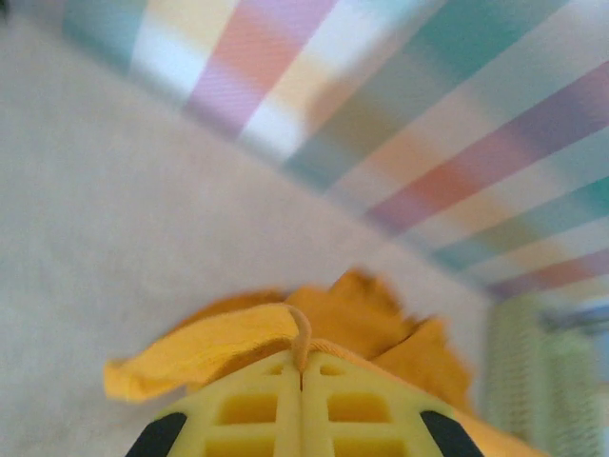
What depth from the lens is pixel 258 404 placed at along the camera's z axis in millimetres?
73

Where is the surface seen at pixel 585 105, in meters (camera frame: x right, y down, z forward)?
(0.341, -0.148, 0.440)

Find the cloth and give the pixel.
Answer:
[205, 347]

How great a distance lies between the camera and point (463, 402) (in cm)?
57.9

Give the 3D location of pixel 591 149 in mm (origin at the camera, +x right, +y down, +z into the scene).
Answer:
(384, -106, 486)

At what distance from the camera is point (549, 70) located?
41.6cm

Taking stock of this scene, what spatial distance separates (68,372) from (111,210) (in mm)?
171

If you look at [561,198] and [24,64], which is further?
[561,198]

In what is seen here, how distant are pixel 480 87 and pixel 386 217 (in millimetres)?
284

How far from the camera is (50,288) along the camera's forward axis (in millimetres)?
356

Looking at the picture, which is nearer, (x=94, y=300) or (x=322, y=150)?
(x=94, y=300)

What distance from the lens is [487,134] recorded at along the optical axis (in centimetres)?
49.9

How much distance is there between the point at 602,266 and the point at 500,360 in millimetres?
259

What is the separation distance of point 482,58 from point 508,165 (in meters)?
0.179

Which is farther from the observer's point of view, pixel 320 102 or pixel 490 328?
pixel 490 328

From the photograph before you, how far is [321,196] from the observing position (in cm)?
61.5

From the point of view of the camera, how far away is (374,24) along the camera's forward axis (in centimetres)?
41.0

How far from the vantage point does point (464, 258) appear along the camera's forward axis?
0.738 m
